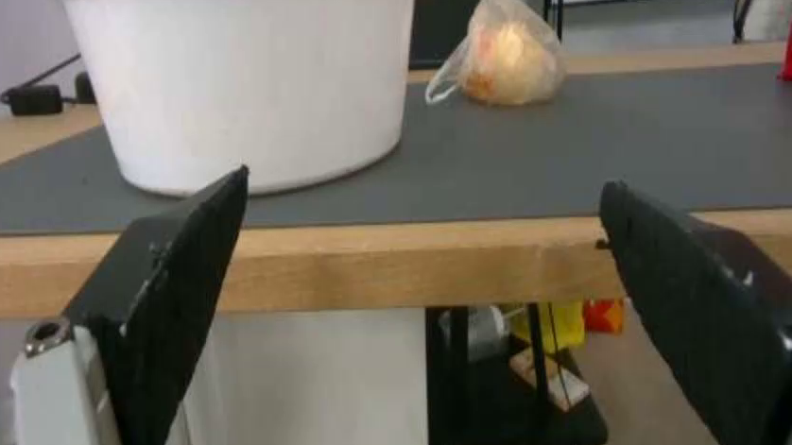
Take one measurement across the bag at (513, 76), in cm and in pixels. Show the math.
Physical size ~ 9.4 cm
Edges: (460, 43), (549, 99)
Size in pixels = sqrt((549 - 460)**2 + (99 - 43)**2) = 105 px
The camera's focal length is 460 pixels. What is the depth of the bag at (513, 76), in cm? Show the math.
Distance = focal length * physical size / size in pixels = 460 * 9.4 / 105 = 41.2 cm
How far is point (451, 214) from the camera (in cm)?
23.2
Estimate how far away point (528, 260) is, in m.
0.207
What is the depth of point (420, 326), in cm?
99.5
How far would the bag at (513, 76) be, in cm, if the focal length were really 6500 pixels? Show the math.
Distance = focal length * physical size / size in pixels = 6500 * 9.4 / 105 = 581.9 cm
